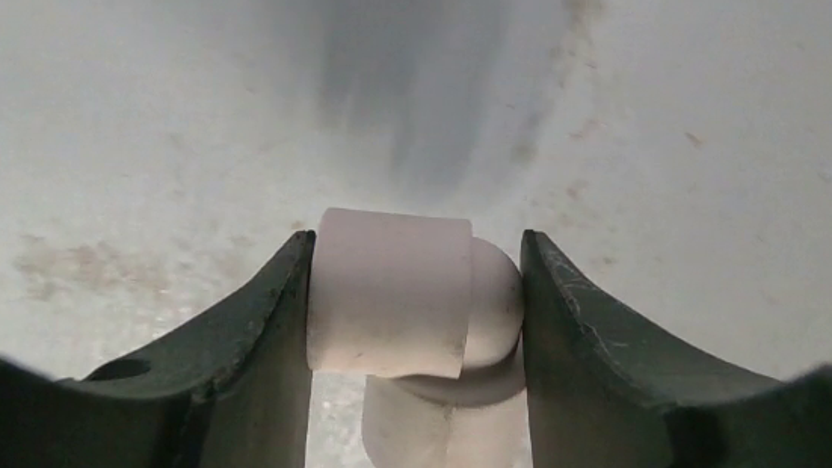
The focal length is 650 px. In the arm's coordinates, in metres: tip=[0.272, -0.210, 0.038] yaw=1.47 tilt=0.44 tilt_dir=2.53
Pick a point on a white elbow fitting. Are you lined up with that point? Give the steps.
White elbow fitting: pixel (414, 305)
Spot straight below the gripper: (424, 247)
Gap right in the image ≈ -0.009 m
Gap up in the image ≈ 0.009 m (measured parallel to the ground, though from here the point appears below the landing spot)
Image right, in the arm's axes = (cos(yaw), sin(yaw)) = (cos(1.47), sin(1.47)) = (0.101, 0.995)
Image up, in the arm's axes = (-sin(yaw), cos(yaw)) = (-0.995, 0.101)
Move = gap right * image right + gap up * image up = -0.009 * (0.101, 0.995) + 0.009 * (-0.995, 0.101) = (-0.010, -0.008) m
Target = tip + move = (0.272, -0.210) + (-0.010, -0.008) = (0.262, -0.218) m
Distance to move = sqrt((-0.010)^2 + (-0.008)^2) = 0.013 m
Lined up (within 0.02 m)? 0.013 < 0.02, so yes
